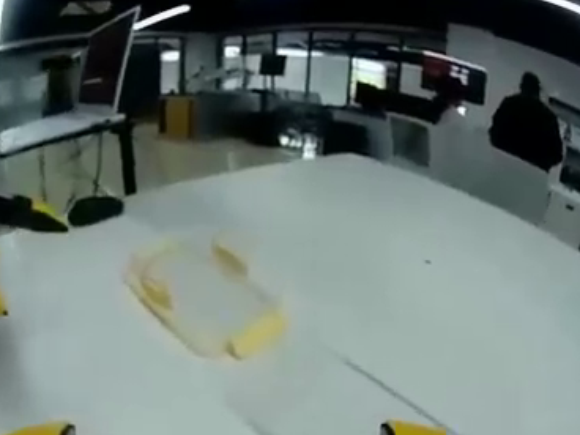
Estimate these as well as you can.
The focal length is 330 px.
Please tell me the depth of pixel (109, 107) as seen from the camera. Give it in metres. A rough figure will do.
0.59 m
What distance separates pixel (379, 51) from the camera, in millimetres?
4848 mm
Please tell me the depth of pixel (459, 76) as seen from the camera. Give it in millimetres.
2675 mm
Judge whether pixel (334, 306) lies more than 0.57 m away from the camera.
Nope
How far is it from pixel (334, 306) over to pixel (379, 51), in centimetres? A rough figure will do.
550 cm
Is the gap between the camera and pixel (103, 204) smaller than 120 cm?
Yep
